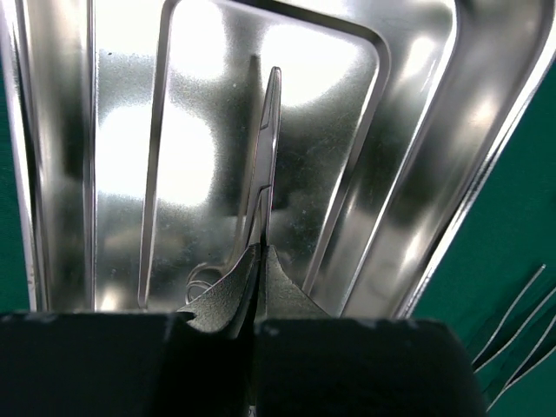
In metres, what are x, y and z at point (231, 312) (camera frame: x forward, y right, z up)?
(0.077, -0.010, -0.022)

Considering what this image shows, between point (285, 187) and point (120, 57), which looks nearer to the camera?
point (120, 57)

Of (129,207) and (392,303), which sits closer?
(129,207)

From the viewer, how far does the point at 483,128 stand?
0.517 ft

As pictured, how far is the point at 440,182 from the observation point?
0.17m

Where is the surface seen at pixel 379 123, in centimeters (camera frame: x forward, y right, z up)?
(15.6, 4.7, 4.1)

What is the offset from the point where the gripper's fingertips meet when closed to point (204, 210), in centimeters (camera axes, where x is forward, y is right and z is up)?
(2.0, -3.0, 1.8)

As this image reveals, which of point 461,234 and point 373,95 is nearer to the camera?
point 373,95

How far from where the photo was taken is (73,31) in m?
0.13

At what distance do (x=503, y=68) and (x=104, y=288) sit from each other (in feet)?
0.72

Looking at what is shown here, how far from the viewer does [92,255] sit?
17.3cm

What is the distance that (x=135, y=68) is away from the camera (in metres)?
0.14

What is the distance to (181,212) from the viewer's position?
168mm

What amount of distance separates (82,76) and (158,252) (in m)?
0.09

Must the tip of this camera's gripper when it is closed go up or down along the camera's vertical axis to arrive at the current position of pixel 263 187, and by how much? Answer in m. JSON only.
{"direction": "up", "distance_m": 0.029}

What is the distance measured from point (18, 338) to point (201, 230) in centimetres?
14.3

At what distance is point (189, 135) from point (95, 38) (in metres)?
0.05

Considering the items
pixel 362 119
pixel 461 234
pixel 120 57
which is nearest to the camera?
pixel 120 57

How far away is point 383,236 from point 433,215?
0.03m

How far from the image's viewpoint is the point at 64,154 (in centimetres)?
14.5

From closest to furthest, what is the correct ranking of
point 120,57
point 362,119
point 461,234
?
point 120,57 → point 362,119 → point 461,234

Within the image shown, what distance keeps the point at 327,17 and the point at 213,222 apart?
10.5 centimetres

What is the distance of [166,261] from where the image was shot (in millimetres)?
181

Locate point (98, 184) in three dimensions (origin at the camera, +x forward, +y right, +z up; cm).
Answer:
(15.7, -8.2, 1.3)

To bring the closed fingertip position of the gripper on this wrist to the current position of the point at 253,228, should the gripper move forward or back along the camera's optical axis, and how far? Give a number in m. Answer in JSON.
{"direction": "forward", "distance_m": 0.024}

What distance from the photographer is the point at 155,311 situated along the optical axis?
0.640 feet

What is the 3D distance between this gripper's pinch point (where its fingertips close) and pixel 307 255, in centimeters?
4.5
